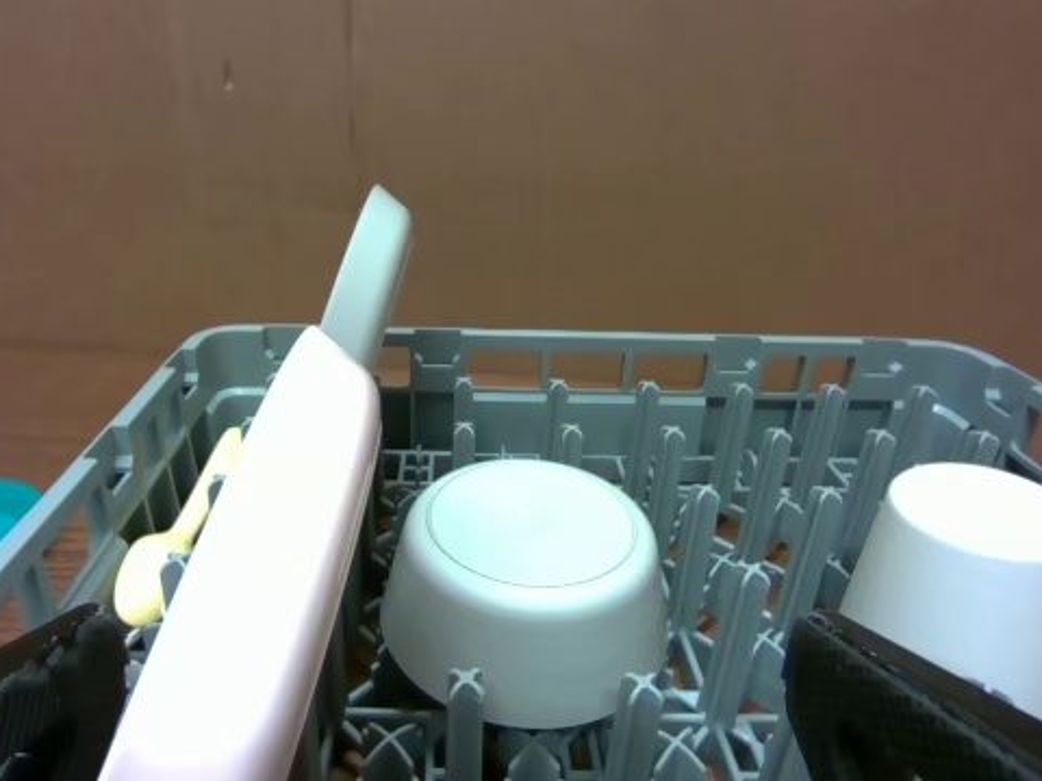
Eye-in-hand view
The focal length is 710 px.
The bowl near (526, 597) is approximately 10.4 centimetres in width.
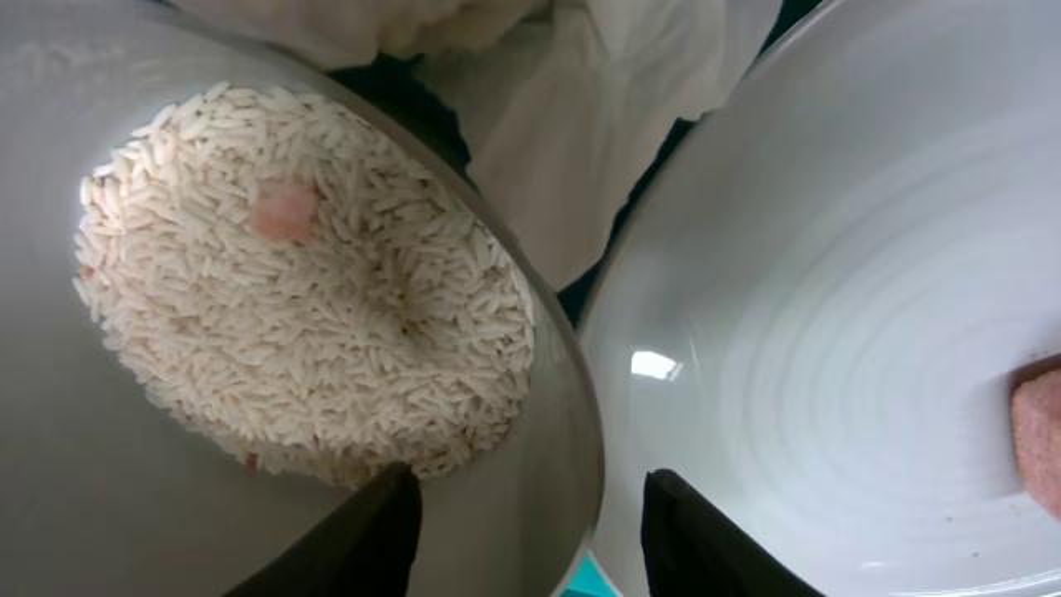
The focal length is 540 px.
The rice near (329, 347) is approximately 9.1 centimetres in width.
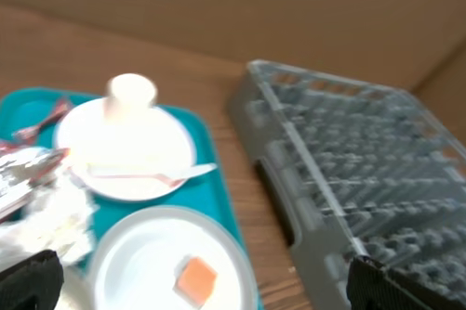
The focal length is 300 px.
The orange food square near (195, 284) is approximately 3.8 centimetres in width.
